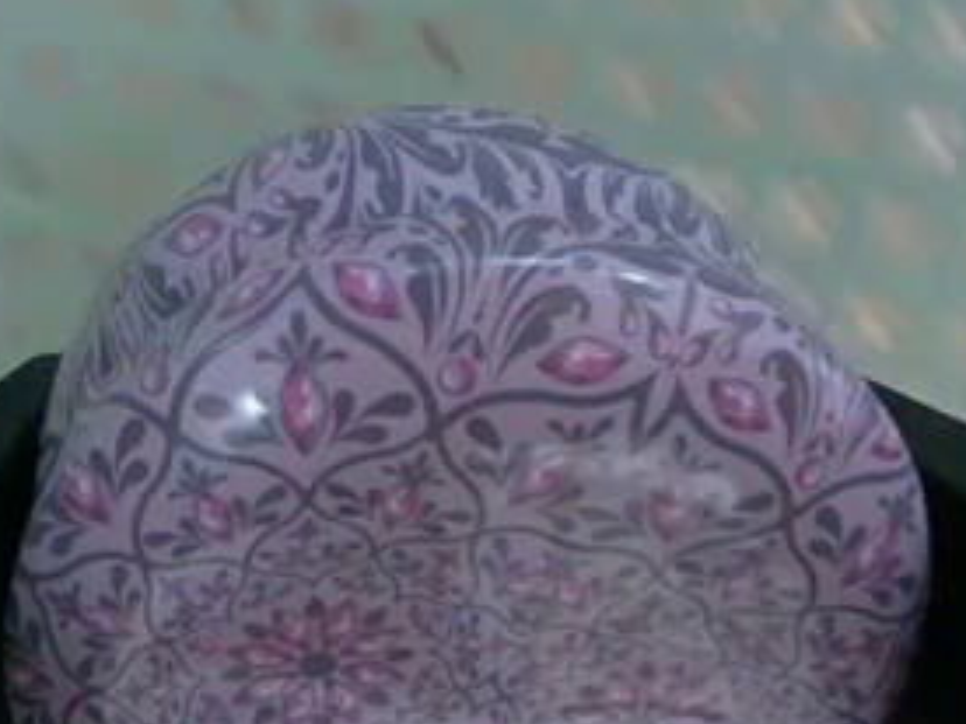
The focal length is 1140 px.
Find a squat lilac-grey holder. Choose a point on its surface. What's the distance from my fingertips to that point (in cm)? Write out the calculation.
Where the fingertips would meet: at (443, 415), depth ≈ 10.9 cm
Squat lilac-grey holder: at (474, 575), depth ≈ 7.5 cm
Ahead = object depth − fingertip depth = 7.5 − 10.9 = -3.4 cm
Right of the fingertips ≈ -0.1 cm
Down from the fingertips ≈ 0.5 cm
Straight-line distance = √(ahead² + right² + down²) = √((-3.4)² + (-0.1)² + 0.5²) = 3.4 cm
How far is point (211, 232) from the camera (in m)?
0.083
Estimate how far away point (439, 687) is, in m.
0.079
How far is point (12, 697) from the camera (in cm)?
8.0
